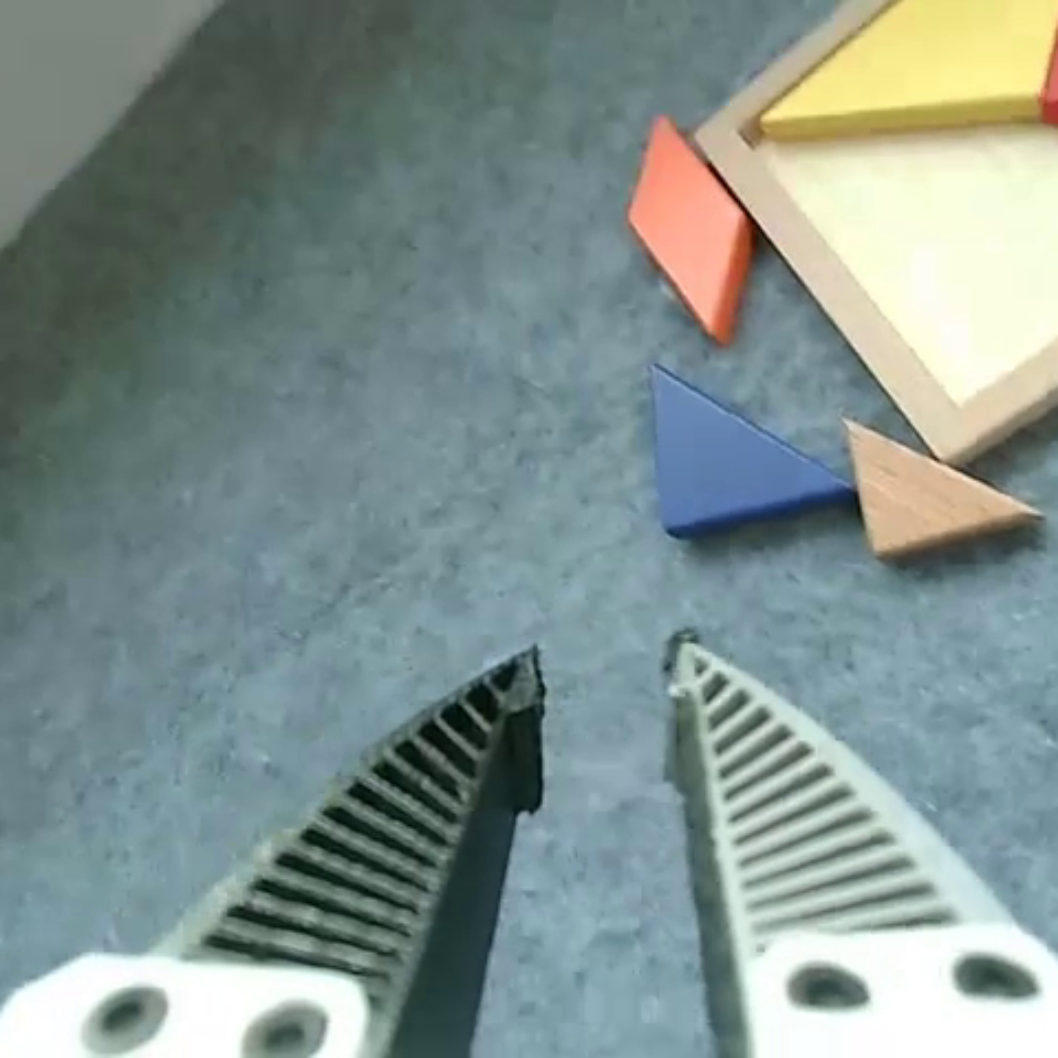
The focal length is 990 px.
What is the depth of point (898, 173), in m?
0.242
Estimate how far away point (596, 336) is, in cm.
28.0
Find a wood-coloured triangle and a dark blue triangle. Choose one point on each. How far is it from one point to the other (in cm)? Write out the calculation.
Wood-coloured triangle: at (931, 494), depth ≈ 21.1 cm
Dark blue triangle: at (732, 463), depth ≈ 23.8 cm
Offset in the image plane ≈ 3.9 cm
Depth offset = 23.8 - 21.1 = 2.7 cm
Distance = √(offset in the image plane² + depth offset²) = √(3.9² + 2.7²) = 4.7 cm
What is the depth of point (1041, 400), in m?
0.206
